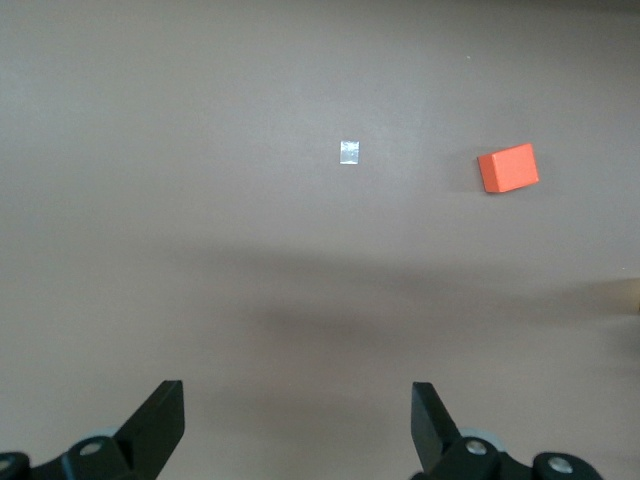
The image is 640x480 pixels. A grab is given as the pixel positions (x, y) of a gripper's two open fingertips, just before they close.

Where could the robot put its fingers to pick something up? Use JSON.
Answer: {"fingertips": [[498, 143], [511, 195]]}

